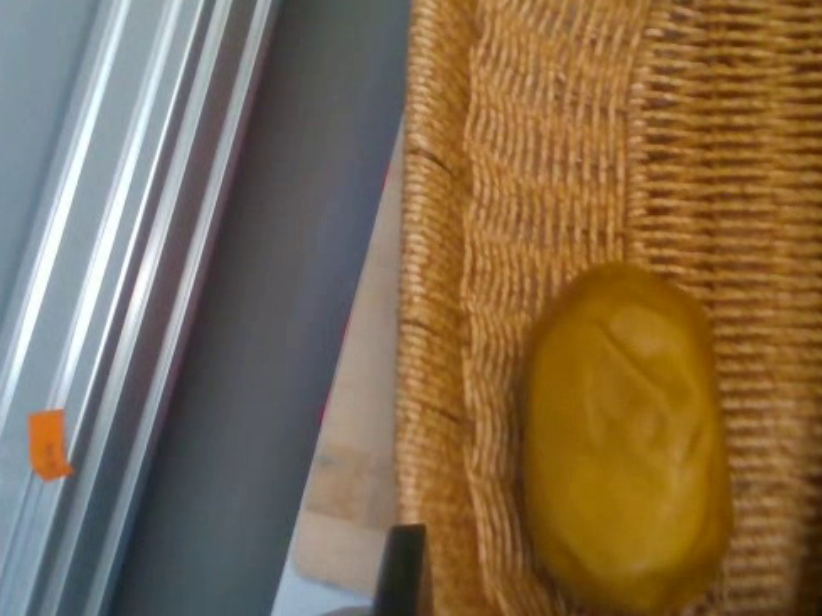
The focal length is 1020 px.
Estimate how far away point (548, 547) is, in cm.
25.4
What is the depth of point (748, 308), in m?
0.298
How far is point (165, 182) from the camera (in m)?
0.473
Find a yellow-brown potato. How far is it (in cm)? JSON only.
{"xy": [627, 485], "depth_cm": 24.5}
